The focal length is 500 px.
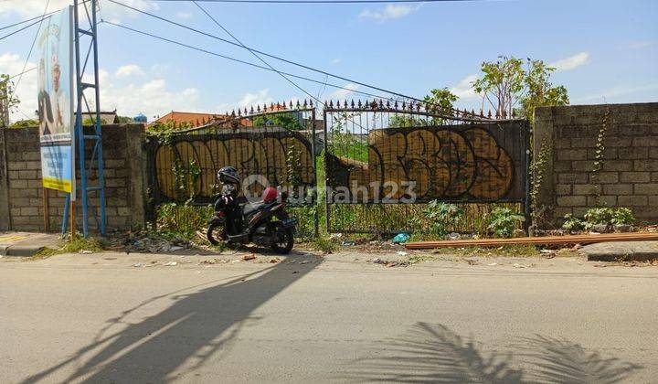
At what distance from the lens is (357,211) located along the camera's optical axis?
9.16 meters

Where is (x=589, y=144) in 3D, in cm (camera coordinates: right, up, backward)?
(434, 80, -839)

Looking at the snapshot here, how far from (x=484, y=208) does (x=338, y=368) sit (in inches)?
234

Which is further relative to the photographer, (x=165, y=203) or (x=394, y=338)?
(x=165, y=203)

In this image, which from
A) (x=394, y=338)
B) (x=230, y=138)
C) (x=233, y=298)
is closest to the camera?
(x=394, y=338)

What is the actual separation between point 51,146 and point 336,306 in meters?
6.79

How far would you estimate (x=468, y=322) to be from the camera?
4.55 metres

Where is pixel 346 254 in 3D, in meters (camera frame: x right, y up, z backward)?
(0.28, -1.00, -7.99)

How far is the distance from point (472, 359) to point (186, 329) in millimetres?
2474

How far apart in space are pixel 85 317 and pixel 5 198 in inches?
287

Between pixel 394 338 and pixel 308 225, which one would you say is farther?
pixel 308 225

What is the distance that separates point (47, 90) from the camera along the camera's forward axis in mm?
9219

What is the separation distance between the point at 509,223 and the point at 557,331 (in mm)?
4293

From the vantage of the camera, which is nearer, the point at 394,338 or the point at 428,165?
the point at 394,338

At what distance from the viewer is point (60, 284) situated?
21.1 ft

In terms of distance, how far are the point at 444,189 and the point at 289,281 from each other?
382 centimetres

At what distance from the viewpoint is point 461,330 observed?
4.34 meters

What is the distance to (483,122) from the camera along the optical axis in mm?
8648

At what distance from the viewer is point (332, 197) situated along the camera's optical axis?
9.17 metres

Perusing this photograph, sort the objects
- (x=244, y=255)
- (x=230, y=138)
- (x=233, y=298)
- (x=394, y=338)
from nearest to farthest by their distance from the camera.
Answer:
1. (x=394, y=338)
2. (x=233, y=298)
3. (x=244, y=255)
4. (x=230, y=138)

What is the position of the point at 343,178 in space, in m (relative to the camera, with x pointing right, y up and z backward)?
(0.26, 0.24, -9.12)

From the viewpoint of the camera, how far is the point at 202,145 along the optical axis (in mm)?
9734

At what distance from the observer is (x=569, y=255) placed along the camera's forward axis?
24.4 ft
